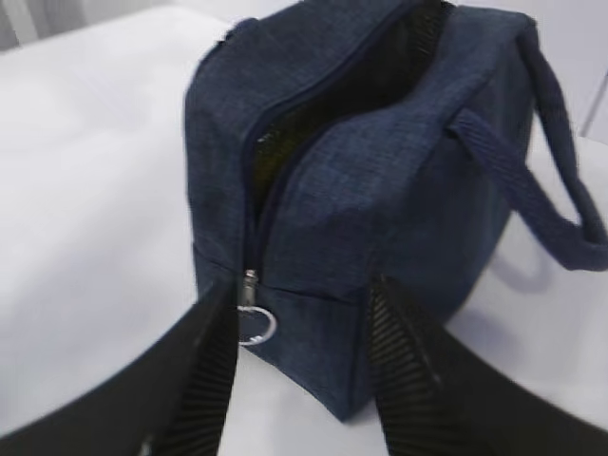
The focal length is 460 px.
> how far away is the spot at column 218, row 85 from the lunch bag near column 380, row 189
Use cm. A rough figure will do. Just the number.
9
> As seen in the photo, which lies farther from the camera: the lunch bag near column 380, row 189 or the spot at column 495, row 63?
spot at column 495, row 63
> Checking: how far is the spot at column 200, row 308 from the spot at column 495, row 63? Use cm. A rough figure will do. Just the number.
19
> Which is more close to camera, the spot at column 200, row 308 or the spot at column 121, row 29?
spot at column 200, row 308
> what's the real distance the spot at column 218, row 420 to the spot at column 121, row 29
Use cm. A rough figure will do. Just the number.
77
